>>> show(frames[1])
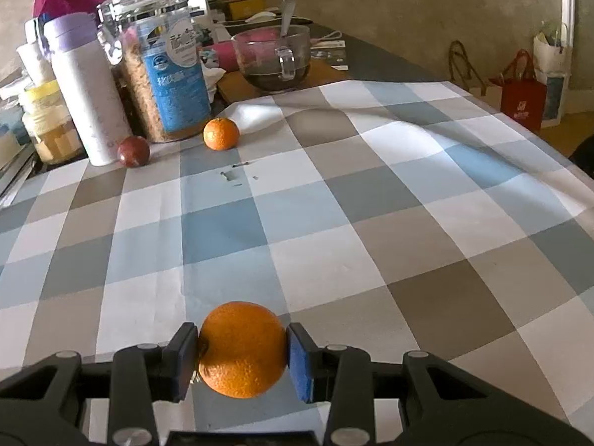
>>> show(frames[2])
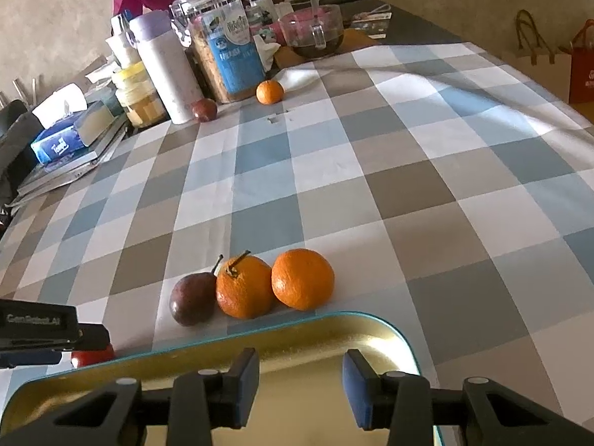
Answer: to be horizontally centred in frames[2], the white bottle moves right.
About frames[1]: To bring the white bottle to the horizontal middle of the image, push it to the right.
